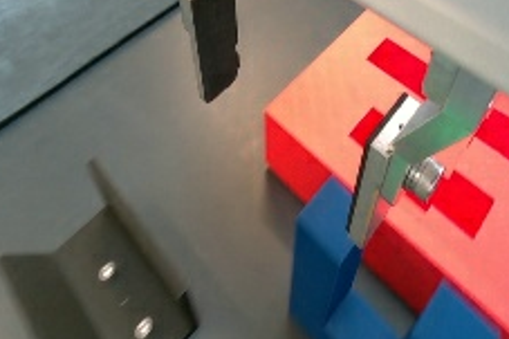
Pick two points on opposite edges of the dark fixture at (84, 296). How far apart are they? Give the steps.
Real size ≈ 9.2 cm
Endpoints: (30, 324), (160, 259)
Apparent size = √((160 − 30)² + (324 − 259)²) = 145 px
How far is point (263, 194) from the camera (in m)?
0.316
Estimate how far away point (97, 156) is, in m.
0.338
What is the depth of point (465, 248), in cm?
22.8
